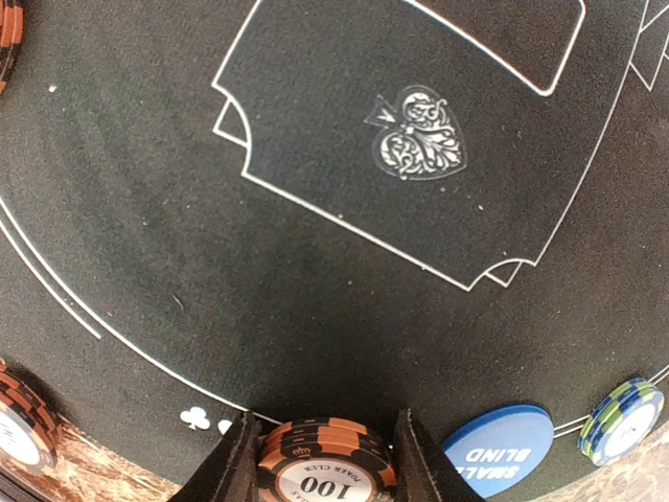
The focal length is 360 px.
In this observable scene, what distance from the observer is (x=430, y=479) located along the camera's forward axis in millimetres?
62

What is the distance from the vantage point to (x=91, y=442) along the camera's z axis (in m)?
0.099

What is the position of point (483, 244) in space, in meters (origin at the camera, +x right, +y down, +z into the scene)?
(0.037, -0.002, 0.078)

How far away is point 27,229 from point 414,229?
98 mm

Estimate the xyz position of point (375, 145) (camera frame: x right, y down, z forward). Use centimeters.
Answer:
(1.0, -2.2, 7.1)

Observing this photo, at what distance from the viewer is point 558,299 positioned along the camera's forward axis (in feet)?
0.275

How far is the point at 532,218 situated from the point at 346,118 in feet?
0.164

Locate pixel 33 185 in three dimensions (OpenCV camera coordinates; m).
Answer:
(-0.074, -0.017, 0.069)

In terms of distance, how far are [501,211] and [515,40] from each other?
0.041m

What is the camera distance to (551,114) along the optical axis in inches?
2.71

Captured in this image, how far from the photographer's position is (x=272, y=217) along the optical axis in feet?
0.244

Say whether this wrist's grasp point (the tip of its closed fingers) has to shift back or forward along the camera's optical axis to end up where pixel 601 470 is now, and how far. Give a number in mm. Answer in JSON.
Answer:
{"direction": "forward", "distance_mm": 29}

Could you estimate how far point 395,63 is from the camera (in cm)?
6.5

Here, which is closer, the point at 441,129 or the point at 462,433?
the point at 441,129

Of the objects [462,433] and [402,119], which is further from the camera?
[462,433]

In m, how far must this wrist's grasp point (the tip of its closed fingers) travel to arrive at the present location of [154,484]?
0.076

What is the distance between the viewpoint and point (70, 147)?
2.64 inches

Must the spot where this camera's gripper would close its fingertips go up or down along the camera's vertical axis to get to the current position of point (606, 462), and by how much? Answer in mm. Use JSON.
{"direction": "down", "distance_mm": 37}

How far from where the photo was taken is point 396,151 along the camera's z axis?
2.80 inches

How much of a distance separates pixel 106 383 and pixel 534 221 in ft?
0.409

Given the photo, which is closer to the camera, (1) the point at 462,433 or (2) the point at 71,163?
(2) the point at 71,163

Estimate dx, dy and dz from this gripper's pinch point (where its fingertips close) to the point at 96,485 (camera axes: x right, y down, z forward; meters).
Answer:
(-0.097, 0.047, 0.014)

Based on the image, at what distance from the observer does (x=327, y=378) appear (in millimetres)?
88
